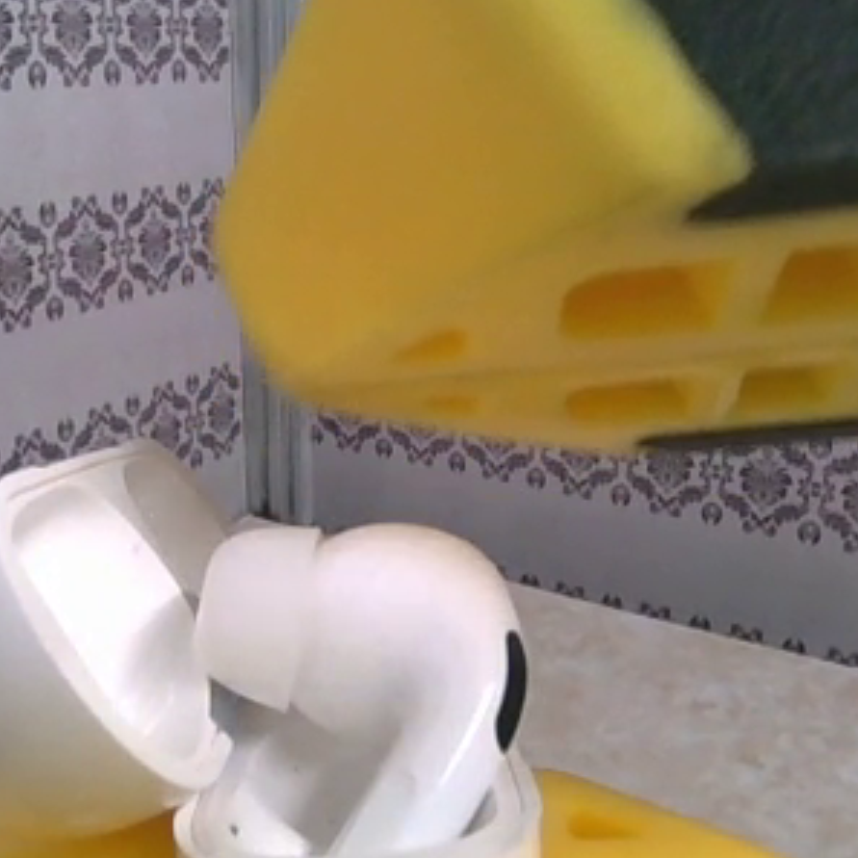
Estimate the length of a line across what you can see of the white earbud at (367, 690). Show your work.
True size ~ 1.7 cm
Opposite edges: (235, 690), (524, 690)
Size in pixels = 524 - 235 = 289 px
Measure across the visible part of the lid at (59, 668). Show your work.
True size ~ 2.2 cm
Opposite edges: (57, 467), (62, 834)
Size in pixels = sqrt((62 - 57)**2 + (834 - 467)**2) = 367 px
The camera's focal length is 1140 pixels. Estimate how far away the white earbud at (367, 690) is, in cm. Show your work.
Depth = focal length * true size / size in pixels = 1140 * 1.7 / 289 = 6.7 cm
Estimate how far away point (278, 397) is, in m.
0.844
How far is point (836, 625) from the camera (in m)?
0.684
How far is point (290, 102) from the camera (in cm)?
7.9
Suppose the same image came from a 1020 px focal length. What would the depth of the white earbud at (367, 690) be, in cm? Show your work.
Depth = focal length * true size / size in pixels = 1020 * 1.7 / 289 = 6.0 cm
